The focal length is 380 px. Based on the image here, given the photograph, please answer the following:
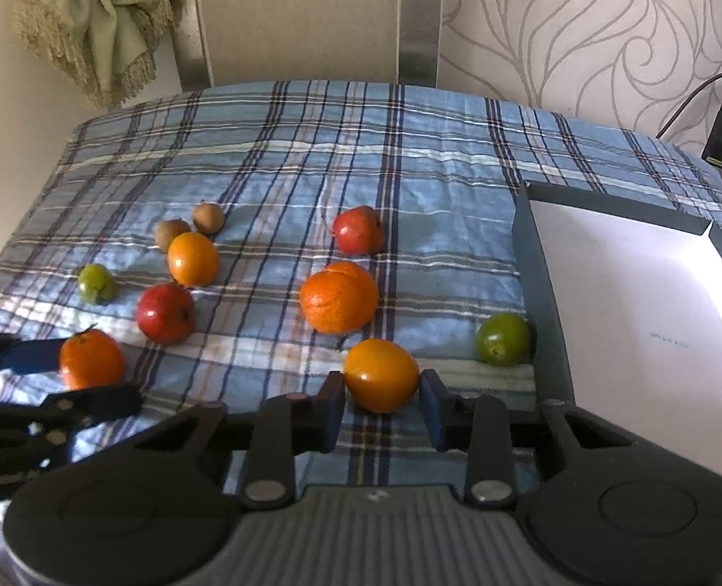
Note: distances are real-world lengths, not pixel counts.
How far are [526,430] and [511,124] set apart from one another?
1.234 ft

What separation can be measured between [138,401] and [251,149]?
0.261 metres

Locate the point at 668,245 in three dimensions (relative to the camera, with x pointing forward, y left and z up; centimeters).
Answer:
(22.1, -23.1, 3.5)

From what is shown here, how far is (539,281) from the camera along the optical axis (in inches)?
7.03

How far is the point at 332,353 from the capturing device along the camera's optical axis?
19.4cm

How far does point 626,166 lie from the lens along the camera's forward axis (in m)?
0.329

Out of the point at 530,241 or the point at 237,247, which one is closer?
the point at 530,241

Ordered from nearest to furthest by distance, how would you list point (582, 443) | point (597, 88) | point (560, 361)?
1. point (582, 443)
2. point (560, 361)
3. point (597, 88)

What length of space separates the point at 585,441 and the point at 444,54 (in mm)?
558

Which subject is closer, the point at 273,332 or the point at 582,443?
the point at 582,443

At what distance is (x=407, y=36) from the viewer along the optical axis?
41.3 centimetres

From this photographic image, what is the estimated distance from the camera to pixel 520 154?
0.333 m

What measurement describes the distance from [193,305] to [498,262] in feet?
0.606

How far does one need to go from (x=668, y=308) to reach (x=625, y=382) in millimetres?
80

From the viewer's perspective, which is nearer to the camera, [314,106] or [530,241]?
[530,241]

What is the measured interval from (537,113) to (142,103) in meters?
0.483

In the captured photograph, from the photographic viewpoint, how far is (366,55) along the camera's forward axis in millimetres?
448

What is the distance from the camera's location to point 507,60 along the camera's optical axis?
0.460 meters

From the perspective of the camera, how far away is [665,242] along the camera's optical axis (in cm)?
22.1

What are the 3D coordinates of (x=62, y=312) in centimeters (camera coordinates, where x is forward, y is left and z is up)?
(21.5, 21.5, -1.5)

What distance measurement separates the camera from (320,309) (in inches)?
7.28

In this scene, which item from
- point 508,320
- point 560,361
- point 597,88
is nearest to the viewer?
point 560,361

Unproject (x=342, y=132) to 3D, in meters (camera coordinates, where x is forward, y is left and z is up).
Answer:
(0.355, 0.019, 0.157)
